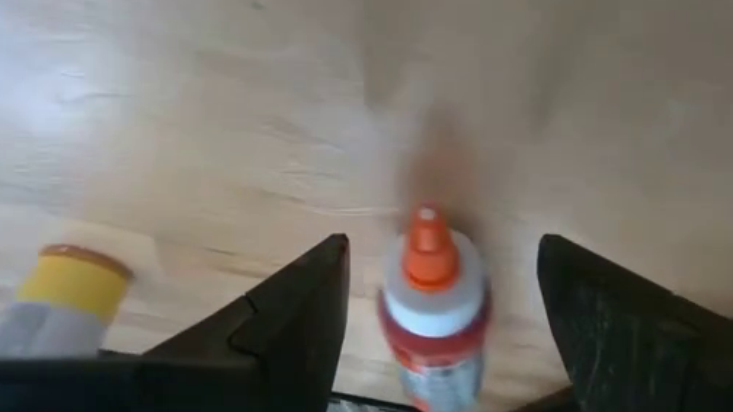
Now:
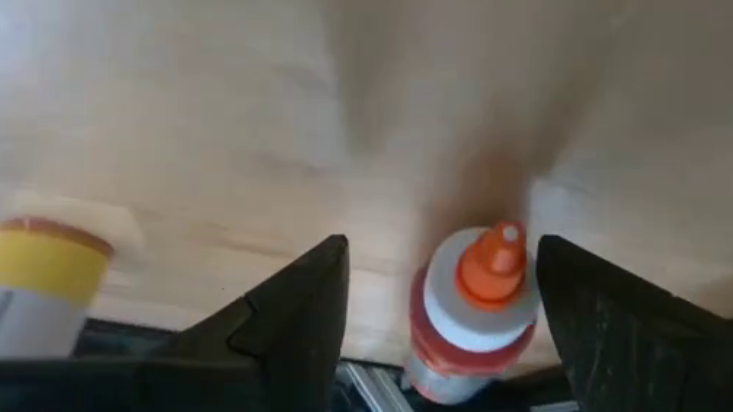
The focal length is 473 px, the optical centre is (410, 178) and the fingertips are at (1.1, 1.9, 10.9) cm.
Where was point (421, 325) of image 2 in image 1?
[392, 328]
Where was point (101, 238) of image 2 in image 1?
[124, 264]
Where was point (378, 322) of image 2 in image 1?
[373, 353]
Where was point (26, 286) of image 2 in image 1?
[60, 301]
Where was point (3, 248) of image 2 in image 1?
[43, 269]
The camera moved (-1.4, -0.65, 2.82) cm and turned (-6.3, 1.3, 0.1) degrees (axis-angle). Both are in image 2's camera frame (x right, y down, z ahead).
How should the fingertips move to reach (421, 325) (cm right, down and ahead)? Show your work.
In image 1: (392, 328)
Lens distortion: small
Without the rotation = (392, 328) rotated by (6.3, -1.3, -0.1) degrees = (382, 273)
Disparity in y = 273 - 325 = -52 px
Pixels from centre = 273 - 178 = 95 px
Depth = (focal length · move down - pixels from centre · move ahead) / disparity = (473 · (-0.65) - 95 · 2.82) / (-52) = (-307.45 - 267.9) / (-52) = -575.35 / (-52) = 11.1 cm
Right of the camera = (x - centre x) · depth / focal length = (421 - 410) · 11.1 / 473 = 0.3 cm
Down from the camera = (y - centre y) · depth / focal length = (325 - 178) · 11.1 / 473 = 3.4 cm
From the fingertips = (right, down, depth) - fingertips = (0.3, 3.4, 11.1) - (1.1, 1.9, 10.9) = (-0.8, 1.5, 0.2) cm
Between the fingers? maybe
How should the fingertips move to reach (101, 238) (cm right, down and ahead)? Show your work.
In image 1: (124, 264)
Lens distortion: small
Without the rotation = (124, 264) rotated by (6.3, -1.3, -0.1) degrees = (113, 212)
Disparity in y = 212 - 238 = -26 px
Pixels from centre = 212 - 178 = 34 px
Depth = (focal length · move down - pixels from centre · move ahead) / disparity = (473 · (-0.65) - 34 · 2.82) / (-26) = (-307.45 - 95.88) / (-26) = -403.33 / (-26) = 15.5 cm
Right of the camera ≈ -10.3 cm
Down from the camera ≈ 2.0 cm
From the fingertips = (right, down, depth) - fingertips = (-10.3, 2.0, 15.5) - (1.1, 1.9, 10.9) = (-11.4, 0.1, 4.6) cm
Between the fingers? no
